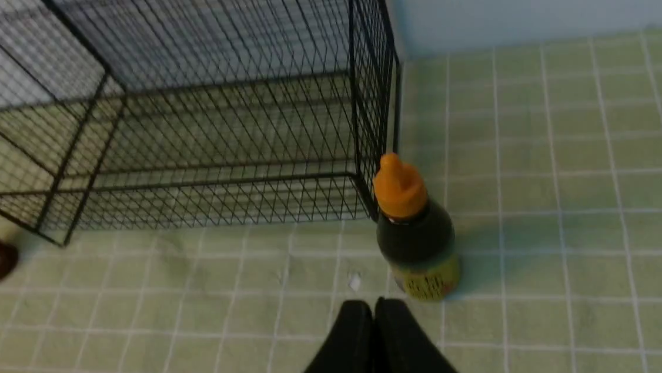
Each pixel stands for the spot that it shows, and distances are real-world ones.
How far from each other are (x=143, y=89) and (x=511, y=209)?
470 millimetres

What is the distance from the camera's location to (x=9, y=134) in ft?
2.291

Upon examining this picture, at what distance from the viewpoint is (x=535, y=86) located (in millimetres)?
539

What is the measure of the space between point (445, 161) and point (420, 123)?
56 mm

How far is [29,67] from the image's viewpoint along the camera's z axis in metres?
0.681

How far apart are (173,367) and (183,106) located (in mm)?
309

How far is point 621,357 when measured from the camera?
15.16 inches

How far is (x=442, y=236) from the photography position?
362 mm

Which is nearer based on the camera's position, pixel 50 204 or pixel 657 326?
pixel 657 326

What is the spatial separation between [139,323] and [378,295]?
0.231 metres

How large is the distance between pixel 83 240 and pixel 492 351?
43.2 centimetres

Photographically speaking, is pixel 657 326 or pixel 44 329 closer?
pixel 657 326

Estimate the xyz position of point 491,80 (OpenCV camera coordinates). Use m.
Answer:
(0.169, -0.111, 0.557)

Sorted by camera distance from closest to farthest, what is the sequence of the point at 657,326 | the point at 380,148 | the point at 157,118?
the point at 657,326, the point at 380,148, the point at 157,118

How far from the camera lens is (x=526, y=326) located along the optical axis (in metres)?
0.415

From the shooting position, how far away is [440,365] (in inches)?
3.34

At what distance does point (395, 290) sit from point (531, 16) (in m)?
0.316

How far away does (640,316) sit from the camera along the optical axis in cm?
39.5

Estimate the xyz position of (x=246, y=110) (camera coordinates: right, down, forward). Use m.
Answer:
(-0.098, -0.088, 0.622)

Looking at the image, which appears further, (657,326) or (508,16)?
(508,16)

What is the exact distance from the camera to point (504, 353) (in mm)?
409

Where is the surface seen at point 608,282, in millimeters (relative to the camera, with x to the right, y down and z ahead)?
(221, 76, 415)

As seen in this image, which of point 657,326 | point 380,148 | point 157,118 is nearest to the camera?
point 657,326
